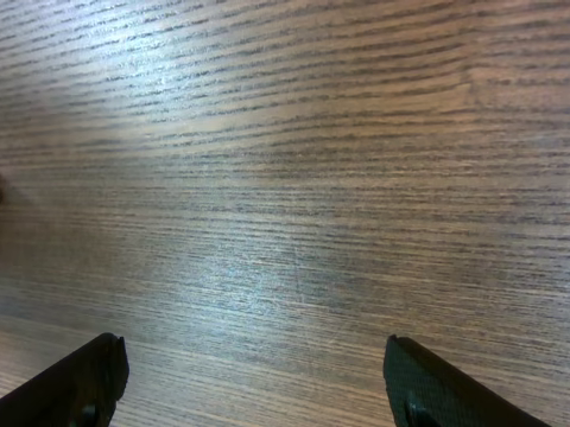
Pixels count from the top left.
Point x=166, y=187: more than 210 mm from the lens or not? Yes or no?
No.
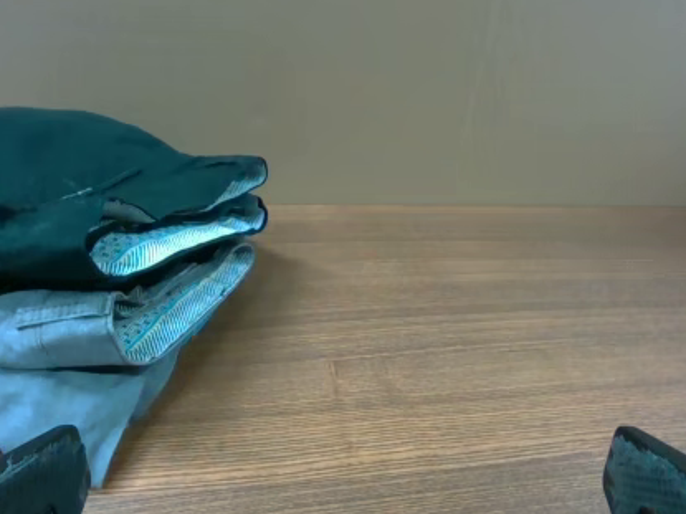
Point x=438, y=404: more than 150 mm from the lens or not? Yes or no?
Yes.
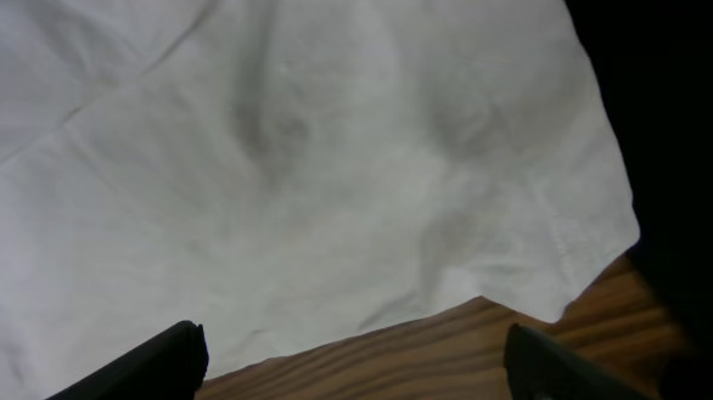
Point x=386, y=252: more than 100 mm from the lens or not? Yes or no?
Yes.
